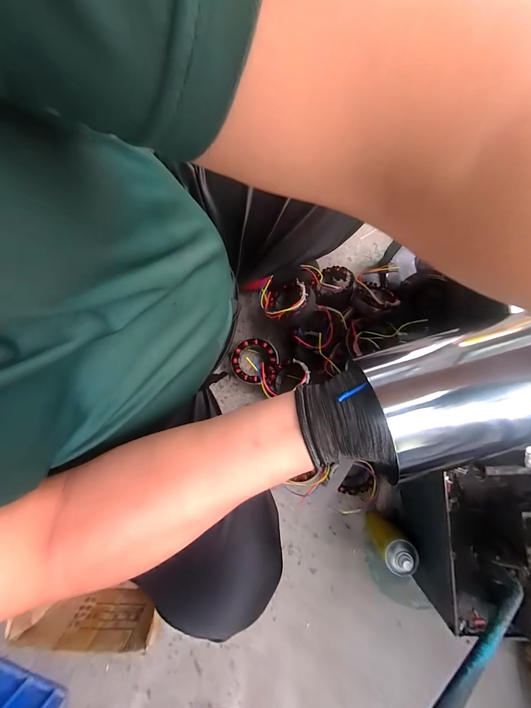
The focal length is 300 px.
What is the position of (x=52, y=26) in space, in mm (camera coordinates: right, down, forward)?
(-46, -71, 64)

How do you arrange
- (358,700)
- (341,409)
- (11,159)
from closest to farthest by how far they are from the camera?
(11,159) → (341,409) → (358,700)

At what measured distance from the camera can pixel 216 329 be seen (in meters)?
0.344

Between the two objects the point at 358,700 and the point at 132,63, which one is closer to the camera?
the point at 132,63

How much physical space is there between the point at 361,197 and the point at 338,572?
863 millimetres

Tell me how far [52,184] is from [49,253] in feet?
0.101

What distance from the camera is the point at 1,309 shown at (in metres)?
0.147

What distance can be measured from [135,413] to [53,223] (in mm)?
200

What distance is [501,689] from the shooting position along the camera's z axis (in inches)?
26.70

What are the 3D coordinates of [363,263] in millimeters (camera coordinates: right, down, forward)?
(276, -256, 831)

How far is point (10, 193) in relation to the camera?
12.1 cm

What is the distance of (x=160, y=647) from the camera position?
0.735 meters

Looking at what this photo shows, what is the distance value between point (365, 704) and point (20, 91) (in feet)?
3.556

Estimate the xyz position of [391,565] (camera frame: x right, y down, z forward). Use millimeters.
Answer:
(241, 399, 591)

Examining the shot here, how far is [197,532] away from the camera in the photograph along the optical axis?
10.74 inches

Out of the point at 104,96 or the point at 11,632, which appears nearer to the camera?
the point at 104,96

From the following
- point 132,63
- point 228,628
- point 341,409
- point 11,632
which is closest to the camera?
point 132,63

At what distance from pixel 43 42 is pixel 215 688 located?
3.428 feet

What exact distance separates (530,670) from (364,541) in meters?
0.407

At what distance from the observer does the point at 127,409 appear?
0.290 metres

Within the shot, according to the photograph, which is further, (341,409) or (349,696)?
(349,696)

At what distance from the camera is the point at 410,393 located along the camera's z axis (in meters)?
0.263

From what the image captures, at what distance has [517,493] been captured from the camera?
47.0 centimetres
